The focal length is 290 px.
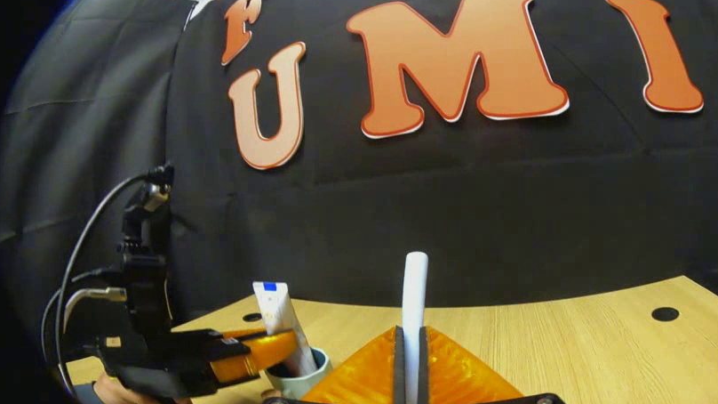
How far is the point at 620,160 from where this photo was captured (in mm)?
315

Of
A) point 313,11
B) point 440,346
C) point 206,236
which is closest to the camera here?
point 440,346

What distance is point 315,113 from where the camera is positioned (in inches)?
23.45

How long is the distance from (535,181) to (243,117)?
74.1 cm

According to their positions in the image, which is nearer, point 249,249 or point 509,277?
point 509,277

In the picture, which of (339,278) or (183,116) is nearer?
(339,278)

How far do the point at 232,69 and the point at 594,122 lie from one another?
933 millimetres

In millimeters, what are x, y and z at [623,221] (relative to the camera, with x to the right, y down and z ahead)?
(452, 37, 330)

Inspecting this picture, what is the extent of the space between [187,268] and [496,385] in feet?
3.16

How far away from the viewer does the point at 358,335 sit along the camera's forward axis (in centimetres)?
48.2

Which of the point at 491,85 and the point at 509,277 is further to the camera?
the point at 509,277

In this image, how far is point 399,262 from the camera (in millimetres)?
568

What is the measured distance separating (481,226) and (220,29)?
1092mm

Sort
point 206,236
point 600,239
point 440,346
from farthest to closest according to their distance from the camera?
1. point 206,236
2. point 600,239
3. point 440,346

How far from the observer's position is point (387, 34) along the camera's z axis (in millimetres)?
468

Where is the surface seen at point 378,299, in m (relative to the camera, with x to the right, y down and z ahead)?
(0.038, 0.253, 0.615)

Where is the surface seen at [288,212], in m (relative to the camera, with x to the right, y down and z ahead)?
(-0.178, 0.028, 0.694)

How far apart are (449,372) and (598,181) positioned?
456mm

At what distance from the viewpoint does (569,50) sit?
313 mm

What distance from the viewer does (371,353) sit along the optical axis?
0.377ft

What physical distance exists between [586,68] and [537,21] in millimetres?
129

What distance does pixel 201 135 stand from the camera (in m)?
0.81

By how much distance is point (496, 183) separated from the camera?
1.445ft
